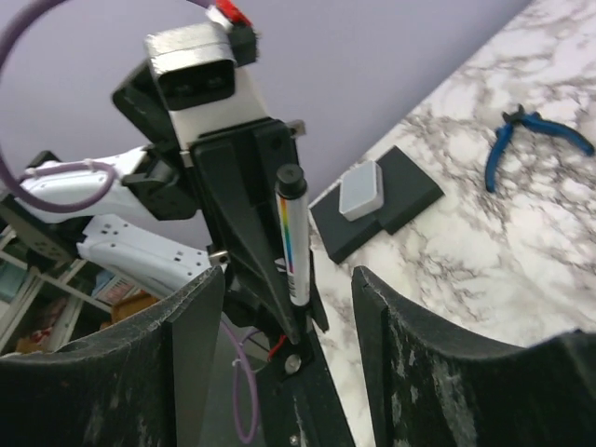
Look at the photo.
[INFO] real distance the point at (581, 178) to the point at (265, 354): 20 inches
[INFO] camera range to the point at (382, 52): 27 inches
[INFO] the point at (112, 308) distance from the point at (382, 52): 97 inches
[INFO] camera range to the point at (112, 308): 97 inches
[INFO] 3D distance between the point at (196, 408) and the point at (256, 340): 21 inches
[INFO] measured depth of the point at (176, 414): 4 inches
